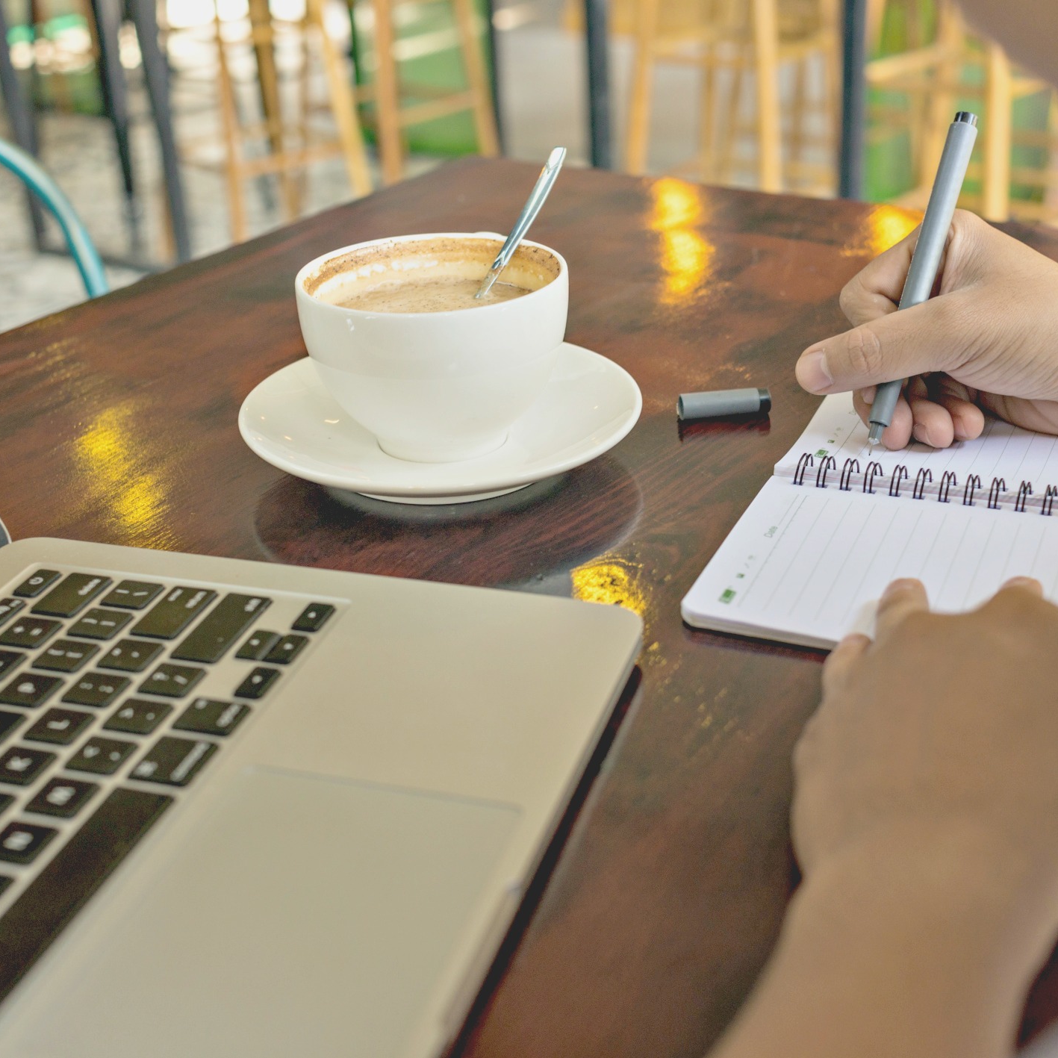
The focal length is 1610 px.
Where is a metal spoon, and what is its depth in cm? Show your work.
Position in the image: (525, 218)
Opposite edges: (481, 297), (563, 149)
Size in pixels = sqrt((563 - 481)^2 + (297 - 149)^2) = 169 px
True size: about 6.4 cm
Depth = focal length * true size / size in pixels = 1610 * 6.4 / 169 = 61.0 cm
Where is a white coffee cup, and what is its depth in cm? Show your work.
Position in the image: (436, 351)
Opposite edges: (306, 338), (560, 345)
Size in pixels = sqrt((560 - 306)^2 + (345 - 338)^2) = 254 px
True size: about 8.4 cm
Depth = focal length * true size / size in pixels = 1610 * 8.4 / 254 = 53.2 cm
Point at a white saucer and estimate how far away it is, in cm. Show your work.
Position in the image: (368, 470)
Opposite edges: (247, 444), (638, 419)
Size in pixels = sqrt((638 - 247)^2 + (444 - 419)^2) = 392 px
True size: about 13.7 cm
Depth = focal length * true size / size in pixels = 1610 * 13.7 / 392 = 56.3 cm
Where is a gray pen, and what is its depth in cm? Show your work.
Position in the image: (930, 248)
Opposite edges: (873, 441), (968, 111)
Size in pixels = sqrt((968 - 873)^2 + (441 - 111)^2) = 343 px
True size: about 12.5 cm
Depth = focal length * true size / size in pixels = 1610 * 12.5 / 343 = 58.7 cm
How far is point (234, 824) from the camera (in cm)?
39.1
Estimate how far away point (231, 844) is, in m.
0.385
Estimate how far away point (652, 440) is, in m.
0.584
